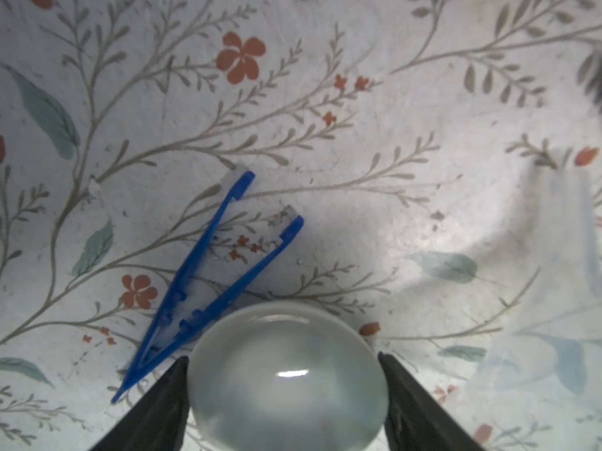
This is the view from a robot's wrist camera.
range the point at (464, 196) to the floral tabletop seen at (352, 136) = 4.2 centimeters
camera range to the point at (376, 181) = 8.7 centimeters
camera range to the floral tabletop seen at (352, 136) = 8.3 centimeters
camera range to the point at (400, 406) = 7.9 centimeters
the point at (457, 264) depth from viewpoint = 9.5 centimeters
